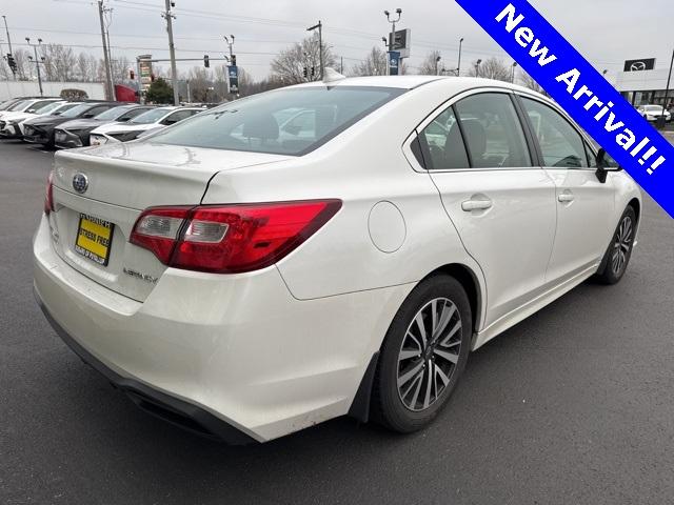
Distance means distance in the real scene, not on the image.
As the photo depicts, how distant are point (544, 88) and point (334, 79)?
8.14 feet

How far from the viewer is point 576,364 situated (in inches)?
131

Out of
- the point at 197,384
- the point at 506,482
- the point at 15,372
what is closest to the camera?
the point at 197,384

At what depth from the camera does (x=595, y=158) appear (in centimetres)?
408

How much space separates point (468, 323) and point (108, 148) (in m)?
1.98

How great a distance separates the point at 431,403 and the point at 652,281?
344 centimetres

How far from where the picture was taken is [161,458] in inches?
92.8

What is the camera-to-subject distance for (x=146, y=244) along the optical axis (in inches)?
75.0

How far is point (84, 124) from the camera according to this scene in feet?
48.0

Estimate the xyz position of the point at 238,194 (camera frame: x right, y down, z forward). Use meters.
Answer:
(-0.34, -0.20, 1.81)

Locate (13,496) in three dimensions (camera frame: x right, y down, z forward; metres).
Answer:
(-1.29, 0.97, 2.11)

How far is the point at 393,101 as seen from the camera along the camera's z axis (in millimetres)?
2482

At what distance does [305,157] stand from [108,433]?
5.30 ft

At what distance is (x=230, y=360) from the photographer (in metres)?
1.77

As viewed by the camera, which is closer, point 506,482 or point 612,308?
point 506,482

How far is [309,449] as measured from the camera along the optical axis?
2.46 metres

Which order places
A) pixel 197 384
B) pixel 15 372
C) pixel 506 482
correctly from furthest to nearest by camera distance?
1. pixel 15 372
2. pixel 506 482
3. pixel 197 384

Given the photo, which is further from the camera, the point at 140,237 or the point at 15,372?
the point at 15,372

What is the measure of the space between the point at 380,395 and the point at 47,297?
1.59m

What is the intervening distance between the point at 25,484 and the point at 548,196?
9.94 feet

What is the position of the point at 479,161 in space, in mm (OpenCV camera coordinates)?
(757, -483, 2824)

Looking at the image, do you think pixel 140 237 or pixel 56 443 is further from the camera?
pixel 56 443

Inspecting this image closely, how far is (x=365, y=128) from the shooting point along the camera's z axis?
88.7 inches
